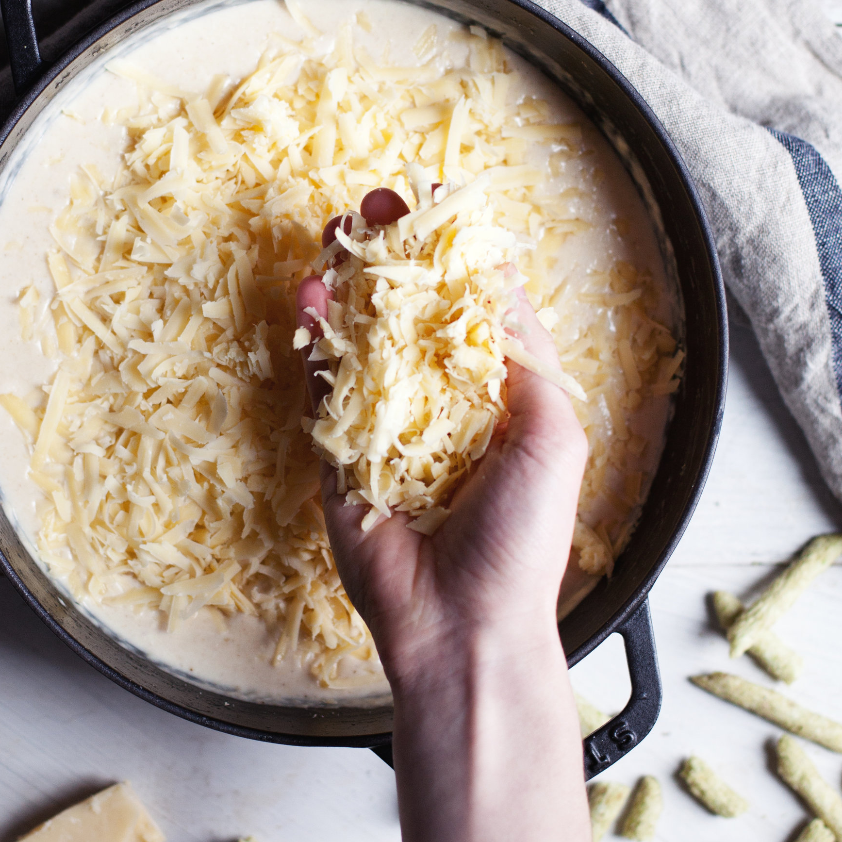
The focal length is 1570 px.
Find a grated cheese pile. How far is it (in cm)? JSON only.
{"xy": [223, 322], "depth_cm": 52.1}
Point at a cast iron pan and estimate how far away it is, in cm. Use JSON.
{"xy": [575, 82], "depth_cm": 54.9}
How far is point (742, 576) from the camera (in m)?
0.629
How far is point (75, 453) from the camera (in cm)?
53.6
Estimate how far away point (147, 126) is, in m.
0.533
